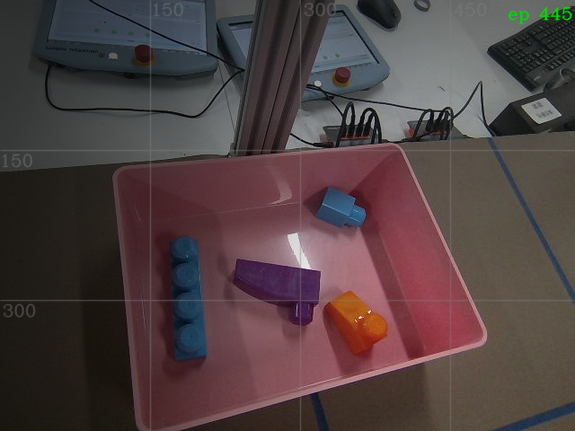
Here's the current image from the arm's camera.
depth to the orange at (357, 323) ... 44.6 centimeters
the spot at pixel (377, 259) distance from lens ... 53.5 centimeters
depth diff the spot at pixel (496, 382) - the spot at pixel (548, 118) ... -32.3 centimeters
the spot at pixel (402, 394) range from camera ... 46.1 centimeters
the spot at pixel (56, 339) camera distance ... 41.4 centimeters
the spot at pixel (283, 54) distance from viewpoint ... 39.8 centimeters
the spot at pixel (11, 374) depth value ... 39.1 centimeters
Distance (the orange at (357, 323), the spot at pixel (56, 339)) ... 30.6 centimeters
